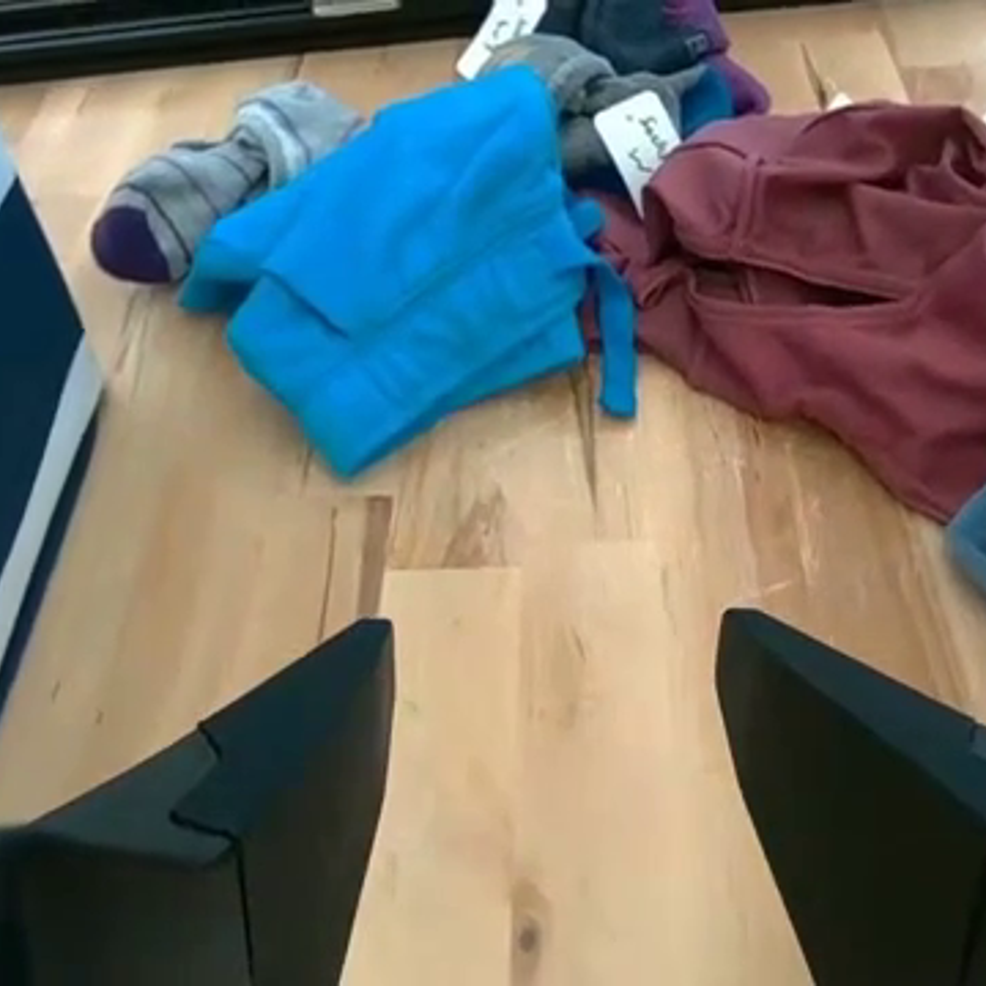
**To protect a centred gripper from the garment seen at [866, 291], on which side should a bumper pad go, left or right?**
right

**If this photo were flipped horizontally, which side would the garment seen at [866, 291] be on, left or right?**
left

